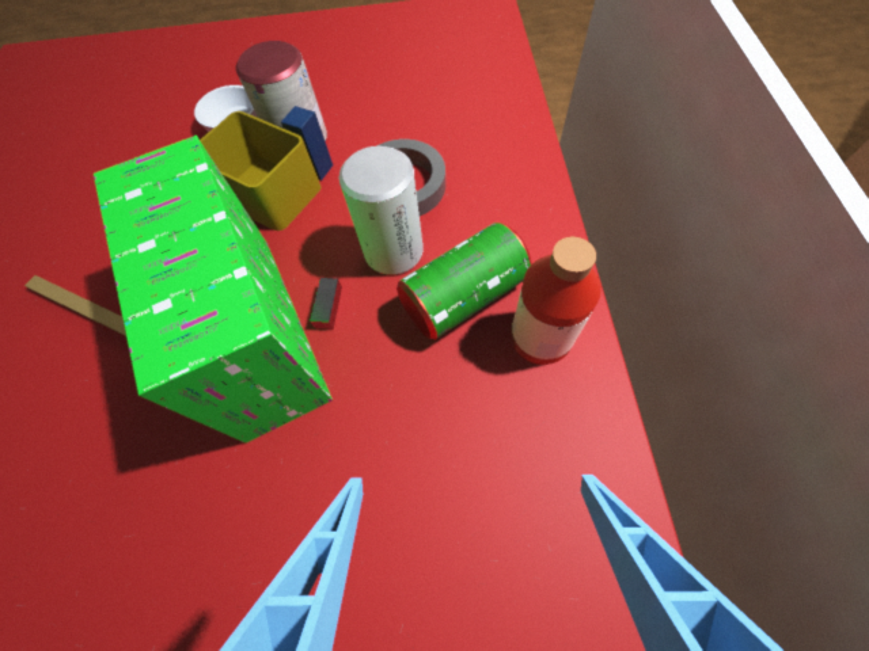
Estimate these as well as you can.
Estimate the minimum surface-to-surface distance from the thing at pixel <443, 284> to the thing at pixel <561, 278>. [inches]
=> 0.7 inches
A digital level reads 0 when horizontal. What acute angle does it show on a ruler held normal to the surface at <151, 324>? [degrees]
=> 90 degrees
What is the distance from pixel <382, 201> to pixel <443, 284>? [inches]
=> 3.5 inches
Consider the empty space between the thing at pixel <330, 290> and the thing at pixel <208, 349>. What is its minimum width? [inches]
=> 0.5 inches
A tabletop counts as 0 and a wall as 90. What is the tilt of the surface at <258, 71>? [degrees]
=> 1 degree
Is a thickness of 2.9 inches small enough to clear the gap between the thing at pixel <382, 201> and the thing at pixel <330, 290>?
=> no
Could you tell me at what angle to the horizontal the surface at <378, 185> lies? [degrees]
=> 0 degrees
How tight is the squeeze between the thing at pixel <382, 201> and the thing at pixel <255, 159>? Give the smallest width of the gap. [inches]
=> 3.9 inches
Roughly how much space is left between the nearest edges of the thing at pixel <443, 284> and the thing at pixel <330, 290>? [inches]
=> 2.7 inches
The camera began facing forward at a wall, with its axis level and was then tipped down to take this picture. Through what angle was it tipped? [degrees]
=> 64 degrees
